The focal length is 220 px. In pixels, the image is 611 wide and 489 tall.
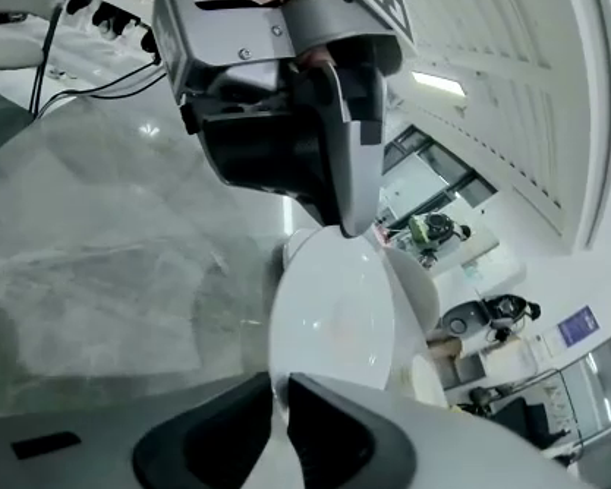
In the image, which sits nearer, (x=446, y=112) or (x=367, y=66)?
(x=367, y=66)

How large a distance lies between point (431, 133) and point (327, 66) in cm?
546.0

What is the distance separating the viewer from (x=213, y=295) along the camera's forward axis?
142mm

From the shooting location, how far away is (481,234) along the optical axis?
7.856 feet

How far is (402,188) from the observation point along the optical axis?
437.1 cm

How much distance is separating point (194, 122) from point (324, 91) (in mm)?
84

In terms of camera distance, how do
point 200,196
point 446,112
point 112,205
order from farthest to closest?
point 446,112
point 200,196
point 112,205

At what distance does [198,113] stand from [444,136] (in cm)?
523.8

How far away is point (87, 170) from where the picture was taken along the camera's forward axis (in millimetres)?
113

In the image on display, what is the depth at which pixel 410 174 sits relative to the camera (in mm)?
4385

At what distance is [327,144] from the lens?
0.409ft

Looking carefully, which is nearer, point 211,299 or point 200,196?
point 211,299

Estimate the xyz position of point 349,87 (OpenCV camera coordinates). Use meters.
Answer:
(0.026, -0.089, 0.113)

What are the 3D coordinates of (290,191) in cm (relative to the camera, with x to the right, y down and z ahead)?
(-1.0, -3.7, 15.0)

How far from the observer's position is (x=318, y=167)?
0.476ft

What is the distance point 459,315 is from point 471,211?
159.0cm

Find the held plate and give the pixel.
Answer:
(336, 316)

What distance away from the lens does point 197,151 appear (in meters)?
0.226
